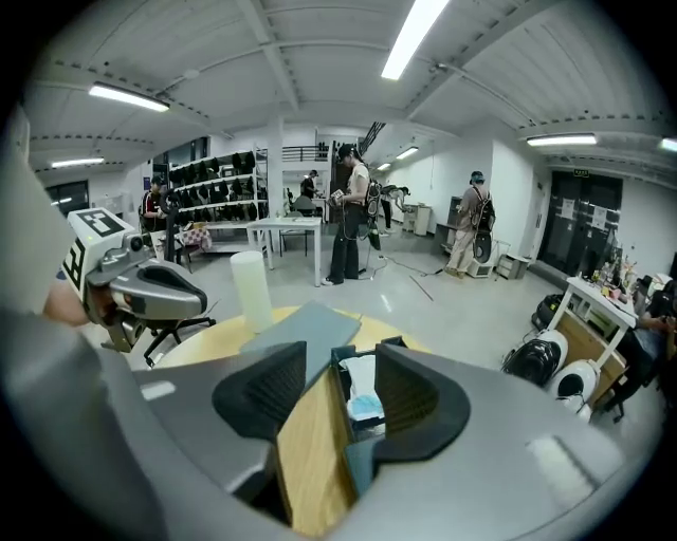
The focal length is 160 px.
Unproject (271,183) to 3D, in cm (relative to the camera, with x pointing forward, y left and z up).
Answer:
(270.6, 133.7, 159.6)

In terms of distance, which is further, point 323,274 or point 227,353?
point 323,274

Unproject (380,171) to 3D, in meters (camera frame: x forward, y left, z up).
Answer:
(5.747, -1.550, 3.807)

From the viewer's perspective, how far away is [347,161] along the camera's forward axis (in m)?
1.649

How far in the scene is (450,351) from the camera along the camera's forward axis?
3.431 ft

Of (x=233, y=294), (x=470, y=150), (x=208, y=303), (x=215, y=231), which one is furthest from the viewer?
(x=215, y=231)

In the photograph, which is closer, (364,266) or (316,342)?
(316,342)

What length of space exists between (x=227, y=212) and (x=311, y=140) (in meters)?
6.443

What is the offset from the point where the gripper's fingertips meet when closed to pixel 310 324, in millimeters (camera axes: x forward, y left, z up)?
(227, 60, -74)

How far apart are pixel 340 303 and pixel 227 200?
2.652m

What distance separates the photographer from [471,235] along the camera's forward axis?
6.439ft

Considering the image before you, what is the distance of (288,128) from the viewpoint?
19.615ft

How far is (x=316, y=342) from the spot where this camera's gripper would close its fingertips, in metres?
0.209

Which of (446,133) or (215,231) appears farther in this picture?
(215,231)

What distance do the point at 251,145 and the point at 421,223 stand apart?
7854 mm

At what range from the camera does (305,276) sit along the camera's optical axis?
7.127ft

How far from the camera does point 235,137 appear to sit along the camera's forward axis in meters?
5.437

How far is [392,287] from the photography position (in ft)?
6.396

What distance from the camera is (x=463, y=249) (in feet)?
6.897

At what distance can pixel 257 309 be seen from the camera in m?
0.295

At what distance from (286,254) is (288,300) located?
1.549 meters

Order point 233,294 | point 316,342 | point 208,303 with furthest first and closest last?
point 233,294 → point 208,303 → point 316,342

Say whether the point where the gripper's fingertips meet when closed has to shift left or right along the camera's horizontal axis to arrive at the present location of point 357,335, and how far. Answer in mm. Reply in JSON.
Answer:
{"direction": "right", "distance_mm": 40}

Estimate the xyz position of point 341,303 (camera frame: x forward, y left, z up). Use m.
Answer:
(1.638, 0.003, -0.386)

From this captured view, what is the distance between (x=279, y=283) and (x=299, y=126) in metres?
8.010

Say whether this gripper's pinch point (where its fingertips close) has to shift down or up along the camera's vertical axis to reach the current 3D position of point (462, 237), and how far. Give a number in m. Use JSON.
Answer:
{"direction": "up", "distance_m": 0.502}

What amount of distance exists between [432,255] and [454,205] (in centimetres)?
116.0
